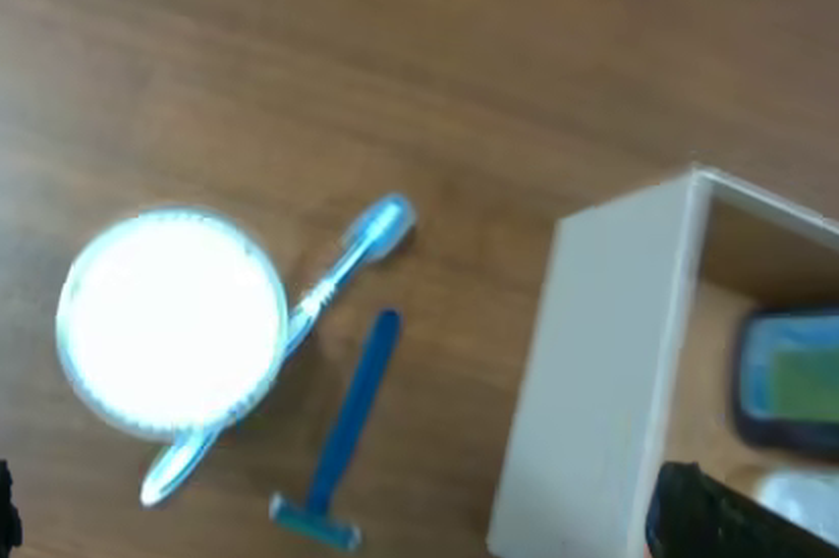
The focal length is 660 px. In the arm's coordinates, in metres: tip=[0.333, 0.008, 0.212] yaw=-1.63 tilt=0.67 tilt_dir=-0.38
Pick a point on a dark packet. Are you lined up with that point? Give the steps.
Dark packet: pixel (807, 381)
Going straight down, the gripper lands at: (231, 424)
Offset right in the image ≈ 0.291 m
Offset up in the image ≈ 0.017 m
Image right, in the arm's axes = (cos(yaw), sin(yaw)) = (cos(-1.63), sin(-1.63)) = (-0.059, -0.998)
Image up, in the arm's axes = (-sin(yaw), cos(yaw)) = (0.998, -0.059)
Move = offset right × image right + offset up × image up = 0.291 × (-0.059, -0.998) + 0.017 × (0.998, -0.059) = (0.000, -0.291) m
Goal = tip + move = (0.333, 0.008) + (0.000, -0.291) = (0.333, -0.283) m
Distance to move = √(0.000² + (-0.291)²) = 0.291 m
Lined up (within 0.02 m)? 0.291 ≥ 0.02, so no
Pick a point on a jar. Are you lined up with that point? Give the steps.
Jar: pixel (174, 324)
Going straight down, the gripper lands at: (231, 424)
Offset right in the image ≈ -0.022 m
Offset up in the image ≈ 0.034 m
Image right, in the arm's axes = (cos(yaw), sin(yaw)) = (cos(-1.63), sin(-1.63)) = (-0.059, -0.998)
Image up, in the arm's axes = (-sin(yaw), cos(yaw)) = (0.998, -0.059)
Move = offset right × image right + offset up × image up = -0.022 × (-0.059, -0.998) + 0.034 × (0.998, -0.059) = (0.035, 0.020) m
Goal = tip + move = (0.333, 0.008) + (0.035, 0.020) = (0.368, 0.028) m
Distance to move = √(0.035² + 0.020²) = 0.040 m
Lined up (within 0.02 m)? 0.040 ≥ 0.02, so no
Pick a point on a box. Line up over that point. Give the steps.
Box: pixel (597, 404)
Going straight down, the gripper lands at: (231, 424)
Offset right in the image ≈ 0.158 m
Offset up in the image ≈ 0.006 m
Image right, in the arm's axes = (cos(yaw), sin(yaw)) = (cos(-1.63), sin(-1.63)) = (-0.059, -0.998)
Image up, in the arm's axes = (-sin(yaw), cos(yaw)) = (0.998, -0.059)
Move = offset right × image right + offset up × image up = 0.158 × (-0.059, -0.998) + 0.006 × (0.998, -0.059) = (-0.003, -0.158) m
Goal = tip + move = (0.333, 0.008) + (-0.003, -0.158) = (0.330, -0.150) m
Distance to move = √((-0.003)² + (-0.158)²) = 0.158 m
Lined up before the move (within 0.02 m)? 0.158 ≥ 0.02, so no
